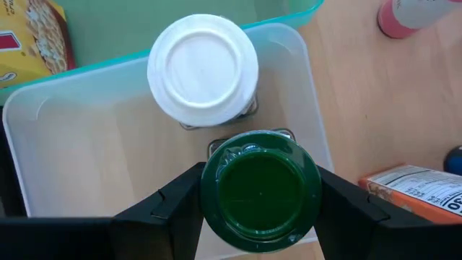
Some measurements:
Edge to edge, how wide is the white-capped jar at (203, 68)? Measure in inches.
1.7 inches.
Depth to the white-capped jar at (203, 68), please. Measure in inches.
3.6 inches.
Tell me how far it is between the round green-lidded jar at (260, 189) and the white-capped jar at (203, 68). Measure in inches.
2.0 inches.
